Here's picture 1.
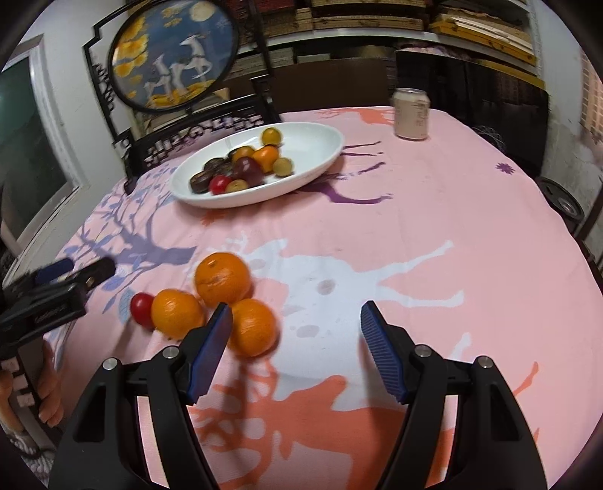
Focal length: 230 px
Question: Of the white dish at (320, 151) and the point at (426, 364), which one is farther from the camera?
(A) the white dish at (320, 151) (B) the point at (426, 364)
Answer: (A)

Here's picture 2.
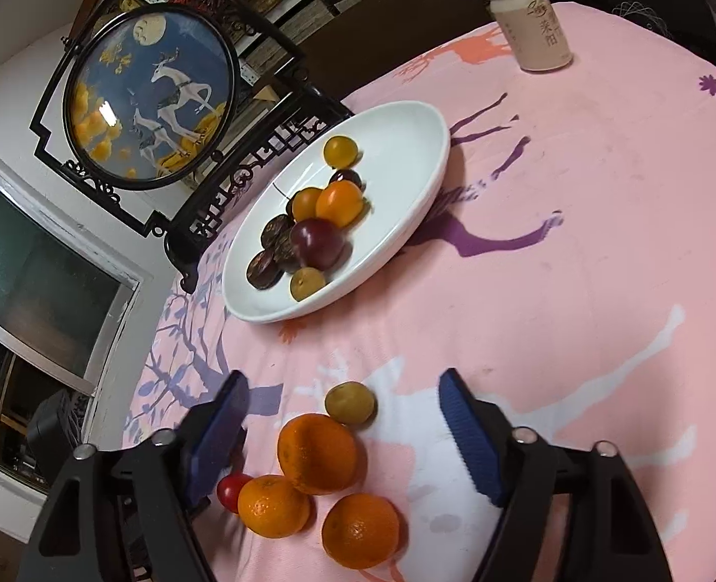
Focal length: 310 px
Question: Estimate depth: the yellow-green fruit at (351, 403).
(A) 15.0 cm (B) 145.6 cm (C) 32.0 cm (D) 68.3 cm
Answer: (A)

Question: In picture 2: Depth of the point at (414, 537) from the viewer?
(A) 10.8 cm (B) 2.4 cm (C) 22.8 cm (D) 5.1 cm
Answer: (A)

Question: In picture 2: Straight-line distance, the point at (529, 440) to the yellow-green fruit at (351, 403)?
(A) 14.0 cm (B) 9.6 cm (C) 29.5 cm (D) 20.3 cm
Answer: (B)

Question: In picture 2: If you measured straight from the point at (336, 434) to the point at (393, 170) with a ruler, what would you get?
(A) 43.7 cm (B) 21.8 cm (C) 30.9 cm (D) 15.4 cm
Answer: (B)

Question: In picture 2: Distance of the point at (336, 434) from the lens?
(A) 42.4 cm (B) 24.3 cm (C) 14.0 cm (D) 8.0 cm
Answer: (C)

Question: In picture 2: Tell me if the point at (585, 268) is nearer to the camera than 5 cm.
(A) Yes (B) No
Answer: (B)

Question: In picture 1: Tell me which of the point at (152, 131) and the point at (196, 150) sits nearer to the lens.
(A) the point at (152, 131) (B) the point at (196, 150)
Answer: (B)

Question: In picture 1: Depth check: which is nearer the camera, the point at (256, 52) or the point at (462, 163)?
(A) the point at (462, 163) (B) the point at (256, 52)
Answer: (A)

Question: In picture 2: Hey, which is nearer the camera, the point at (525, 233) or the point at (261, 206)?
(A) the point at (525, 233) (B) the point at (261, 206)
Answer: (A)

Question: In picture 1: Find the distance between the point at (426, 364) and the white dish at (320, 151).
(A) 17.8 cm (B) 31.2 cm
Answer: (B)

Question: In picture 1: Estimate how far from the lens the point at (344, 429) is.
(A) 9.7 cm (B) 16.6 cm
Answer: (A)

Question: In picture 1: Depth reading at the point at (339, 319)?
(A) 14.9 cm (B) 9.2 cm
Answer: (A)

